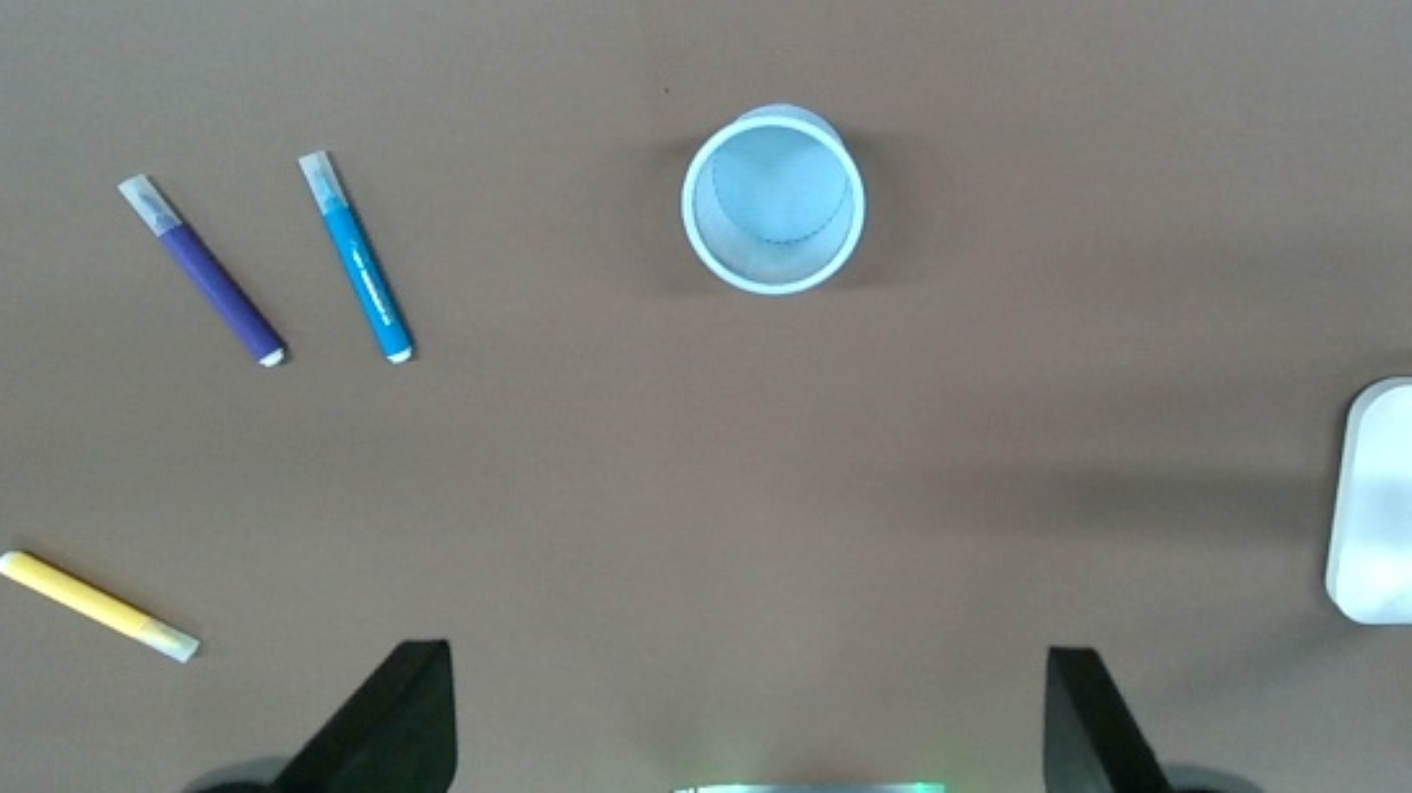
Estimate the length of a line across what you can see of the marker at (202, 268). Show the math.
Real span ≈ 13.5 cm
Edges: (130, 180), (280, 363)
Span in the image = √((280 - 130)² + (363 - 180)²) = 237 px
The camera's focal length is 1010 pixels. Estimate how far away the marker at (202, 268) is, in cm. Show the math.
Distance from the camera = focal length · real span / span in the image = 1010 · 13.5 / 237 = 57.5 cm
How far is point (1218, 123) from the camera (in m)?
0.58
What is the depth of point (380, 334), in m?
0.61
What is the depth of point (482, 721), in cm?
69.9
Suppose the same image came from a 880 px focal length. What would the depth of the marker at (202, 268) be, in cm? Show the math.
Distance from the camera = focal length · real span / span in the image = 880 · 13.5 / 237 = 50.1 cm
